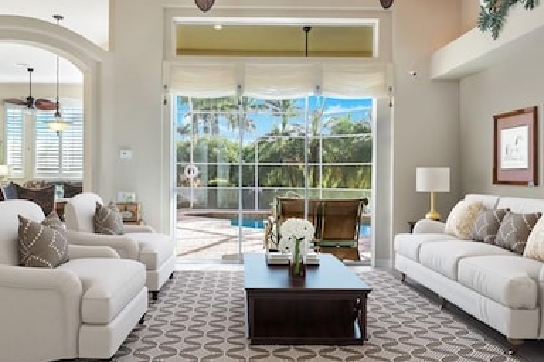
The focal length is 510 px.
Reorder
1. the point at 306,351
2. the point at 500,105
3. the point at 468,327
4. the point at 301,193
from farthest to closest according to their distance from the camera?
the point at 301,193
the point at 500,105
the point at 468,327
the point at 306,351

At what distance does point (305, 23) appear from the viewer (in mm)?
6914

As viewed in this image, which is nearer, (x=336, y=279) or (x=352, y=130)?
(x=336, y=279)

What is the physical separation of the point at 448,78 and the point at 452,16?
0.86m

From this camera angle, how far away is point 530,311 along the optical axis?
3.44 meters

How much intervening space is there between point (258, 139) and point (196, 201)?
1.23m

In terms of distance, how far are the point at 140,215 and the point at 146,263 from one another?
1.94m

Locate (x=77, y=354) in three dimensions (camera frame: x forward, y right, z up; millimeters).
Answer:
(2920, -1149, -1023)

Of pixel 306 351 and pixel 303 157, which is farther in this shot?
pixel 303 157

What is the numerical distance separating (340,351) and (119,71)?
4.71 m

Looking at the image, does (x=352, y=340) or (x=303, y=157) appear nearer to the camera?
(x=352, y=340)

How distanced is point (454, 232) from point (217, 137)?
329 centimetres

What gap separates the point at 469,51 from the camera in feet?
18.9

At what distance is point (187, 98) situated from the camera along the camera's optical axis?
6.98 metres

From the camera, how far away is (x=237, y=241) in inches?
281

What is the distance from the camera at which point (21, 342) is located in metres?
2.90

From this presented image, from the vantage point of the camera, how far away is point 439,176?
20.3 ft

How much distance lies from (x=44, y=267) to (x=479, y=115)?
17.6 feet

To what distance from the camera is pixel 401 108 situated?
6887mm

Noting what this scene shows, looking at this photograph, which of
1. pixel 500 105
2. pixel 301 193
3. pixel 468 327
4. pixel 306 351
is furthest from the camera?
pixel 301 193

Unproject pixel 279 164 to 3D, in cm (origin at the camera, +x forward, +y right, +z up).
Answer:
(710, 10, 23)

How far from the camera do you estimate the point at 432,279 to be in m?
4.81

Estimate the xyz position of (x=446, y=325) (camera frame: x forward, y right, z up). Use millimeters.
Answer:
(4181, 1403, -1171)
